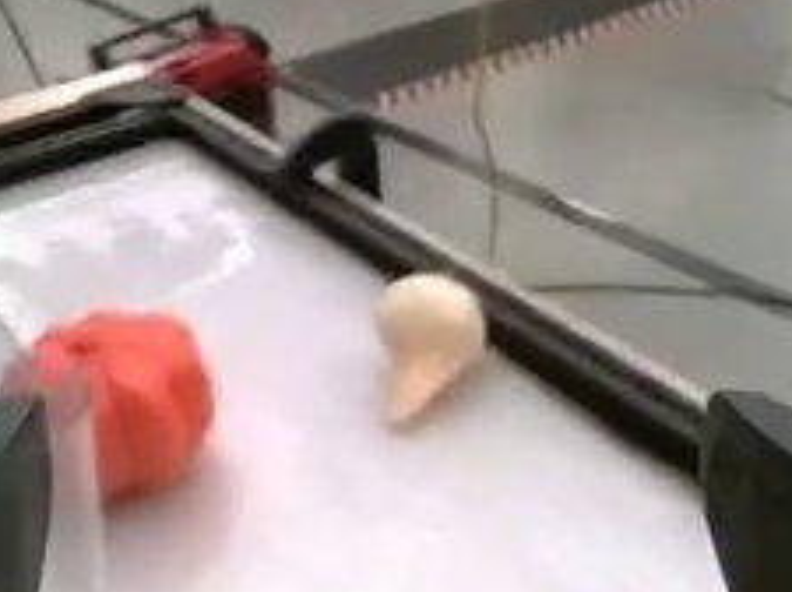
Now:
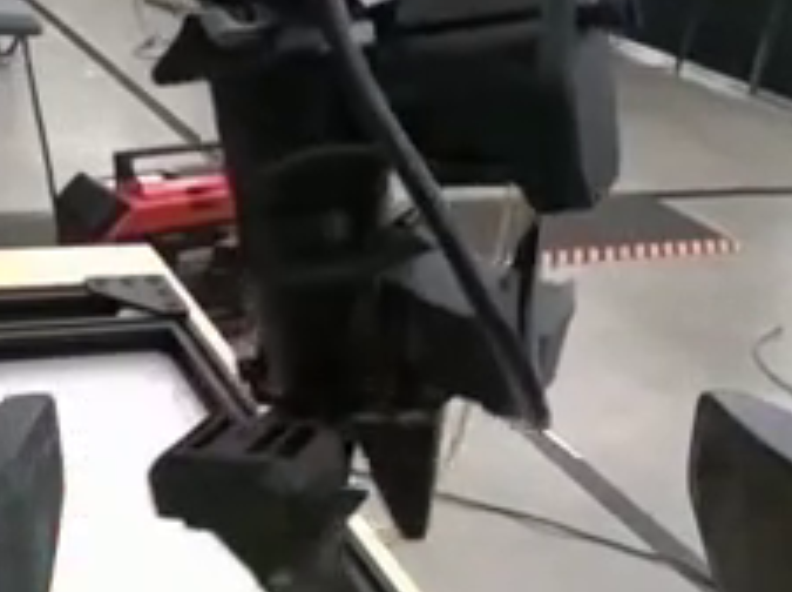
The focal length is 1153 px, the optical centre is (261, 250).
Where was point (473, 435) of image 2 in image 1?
[511, 222]
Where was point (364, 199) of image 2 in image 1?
moved
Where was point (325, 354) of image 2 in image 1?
moved
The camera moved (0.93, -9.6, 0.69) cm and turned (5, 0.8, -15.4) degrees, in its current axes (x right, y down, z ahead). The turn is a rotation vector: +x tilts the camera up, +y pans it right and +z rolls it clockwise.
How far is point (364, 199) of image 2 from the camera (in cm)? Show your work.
In image 1: it moved, so can't triangulate
Estimated depth ≈ 38.8 cm
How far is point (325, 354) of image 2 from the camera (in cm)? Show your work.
In image 1: it moved, so can't triangulate
Estimated depth ≈ 40.2 cm
